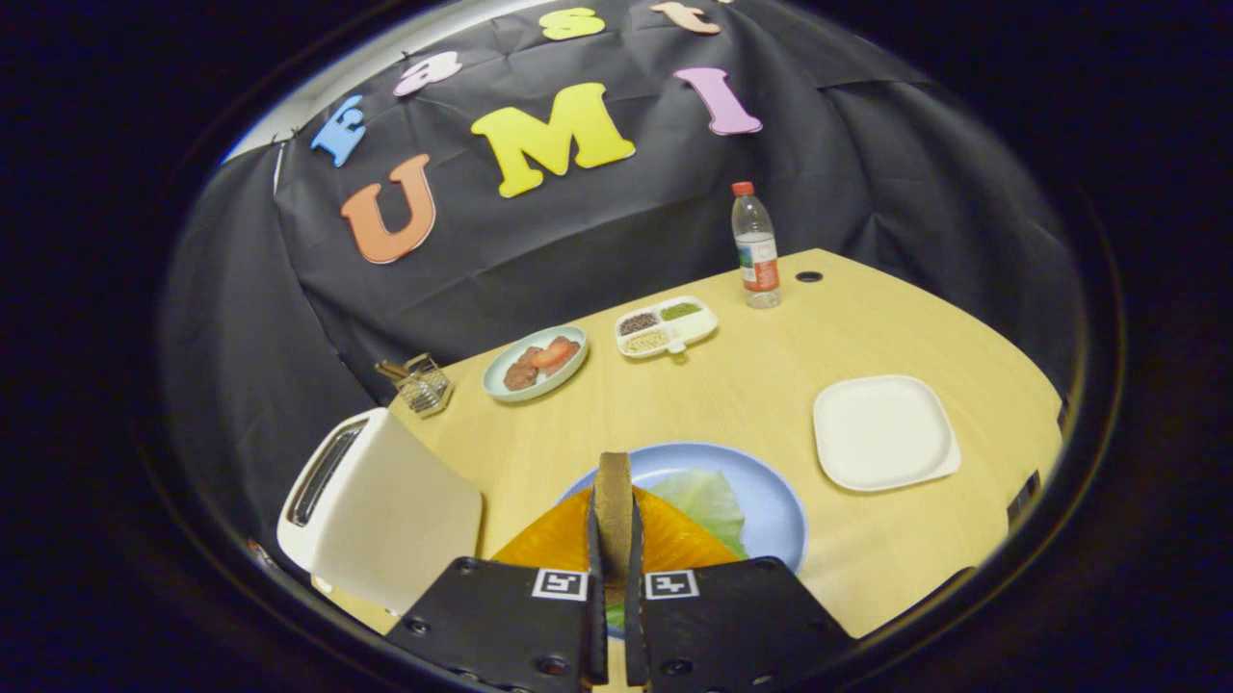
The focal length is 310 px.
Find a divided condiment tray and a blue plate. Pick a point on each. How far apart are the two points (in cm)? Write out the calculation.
Divided condiment tray: at (666, 326), depth ≈ 49.4 cm
Blue plate: at (771, 500), depth ≈ 17.9 cm
Offset across the image ≈ 17.4 cm
Depth offset = 49.4 - 17.9 = 31.5 cm
Distance = sqrt(offset across the image^2 + depth offset^2) = sqrt(17.4^2 + 31.5^2) = 36.0 cm
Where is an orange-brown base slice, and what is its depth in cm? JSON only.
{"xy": [674, 545], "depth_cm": 8.6}
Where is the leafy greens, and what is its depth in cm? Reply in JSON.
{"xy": [708, 500], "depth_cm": 19.9}
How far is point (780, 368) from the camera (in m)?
0.337
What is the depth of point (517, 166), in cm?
60.1
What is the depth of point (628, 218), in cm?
68.9
